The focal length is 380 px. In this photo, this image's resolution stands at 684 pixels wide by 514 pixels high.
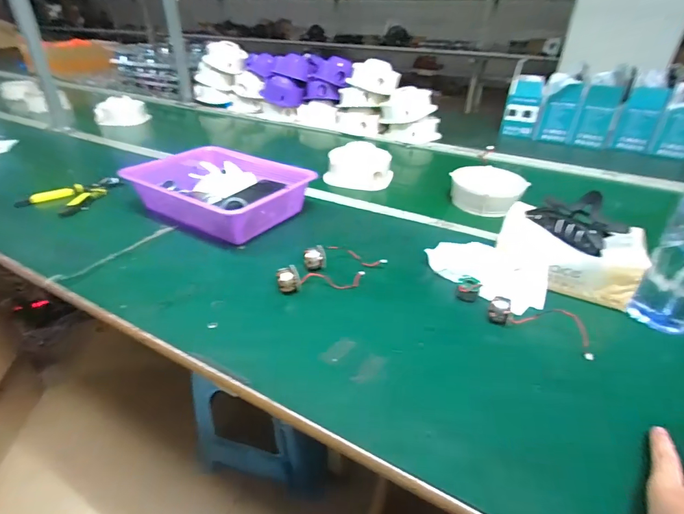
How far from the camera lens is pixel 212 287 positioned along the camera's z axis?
0.462m

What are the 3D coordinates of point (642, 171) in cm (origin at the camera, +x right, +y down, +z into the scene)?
(76.7, -21.8, 96.1)

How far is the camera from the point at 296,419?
32.4cm

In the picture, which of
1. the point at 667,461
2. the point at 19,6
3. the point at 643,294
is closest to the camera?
the point at 667,461

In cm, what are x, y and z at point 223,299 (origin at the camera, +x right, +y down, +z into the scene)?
(-14.2, 5.1, 44.9)

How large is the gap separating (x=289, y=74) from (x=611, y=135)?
0.944 metres

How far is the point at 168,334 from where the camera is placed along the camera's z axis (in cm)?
41.0

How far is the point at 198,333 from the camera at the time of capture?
1.369 feet

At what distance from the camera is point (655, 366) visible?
42.6 centimetres

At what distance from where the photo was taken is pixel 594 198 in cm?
46.9

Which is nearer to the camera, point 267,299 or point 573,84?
point 267,299

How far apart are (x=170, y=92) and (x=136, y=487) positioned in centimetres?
143.1

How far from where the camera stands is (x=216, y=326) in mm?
425

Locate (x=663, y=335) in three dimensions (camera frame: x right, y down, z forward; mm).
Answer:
(380, 93, 445)

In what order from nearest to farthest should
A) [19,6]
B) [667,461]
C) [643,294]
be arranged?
1. [667,461]
2. [643,294]
3. [19,6]

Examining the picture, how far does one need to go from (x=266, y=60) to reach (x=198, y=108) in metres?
0.331

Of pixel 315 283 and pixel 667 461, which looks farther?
pixel 315 283

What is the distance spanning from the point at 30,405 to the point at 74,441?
1.177ft

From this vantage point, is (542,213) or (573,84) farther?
(573,84)

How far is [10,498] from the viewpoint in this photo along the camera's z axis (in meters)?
0.931

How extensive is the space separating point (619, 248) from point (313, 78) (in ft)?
3.288

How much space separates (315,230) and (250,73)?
0.903 meters

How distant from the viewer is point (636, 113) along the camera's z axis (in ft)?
3.124
